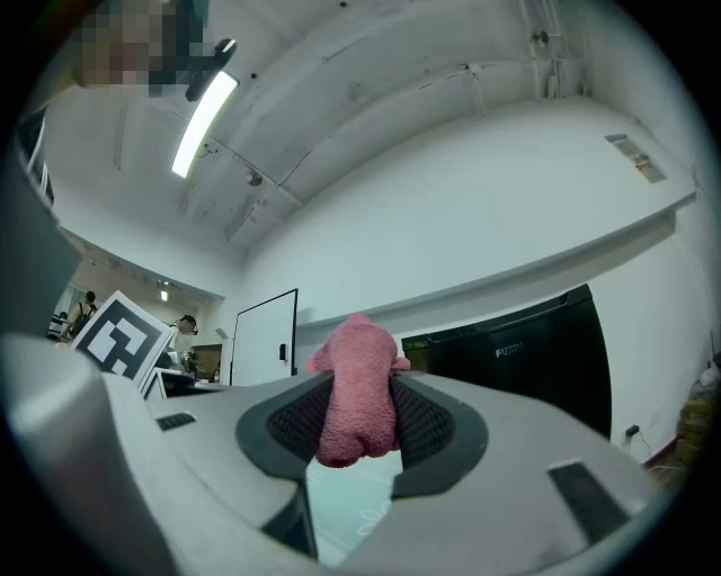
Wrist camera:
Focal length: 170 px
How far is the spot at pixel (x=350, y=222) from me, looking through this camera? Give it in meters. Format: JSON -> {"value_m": 1.353}
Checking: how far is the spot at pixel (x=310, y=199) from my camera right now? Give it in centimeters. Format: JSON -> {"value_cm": 196.3}
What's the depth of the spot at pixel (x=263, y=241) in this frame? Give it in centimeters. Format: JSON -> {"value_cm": 246.5}
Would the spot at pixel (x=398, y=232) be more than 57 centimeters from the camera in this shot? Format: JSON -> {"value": true}
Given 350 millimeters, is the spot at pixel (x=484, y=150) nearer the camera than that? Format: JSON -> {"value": false}
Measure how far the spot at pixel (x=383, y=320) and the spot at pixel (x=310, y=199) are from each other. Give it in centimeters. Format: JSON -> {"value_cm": 176.8}
